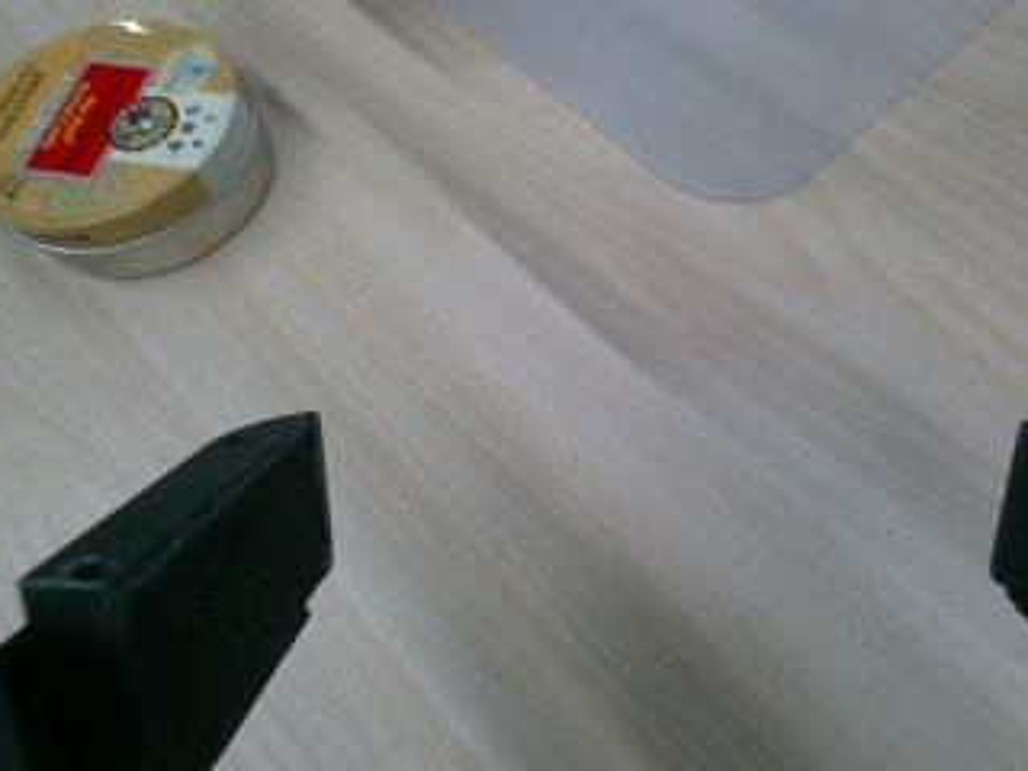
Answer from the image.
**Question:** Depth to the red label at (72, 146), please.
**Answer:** The distance between the lens and the red label at (72, 146) is 7 in.

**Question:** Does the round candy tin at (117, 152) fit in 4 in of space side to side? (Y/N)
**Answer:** Y

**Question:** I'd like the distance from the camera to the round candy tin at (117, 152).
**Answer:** The round candy tin at (117, 152) appears at a camera distance of 7 in.

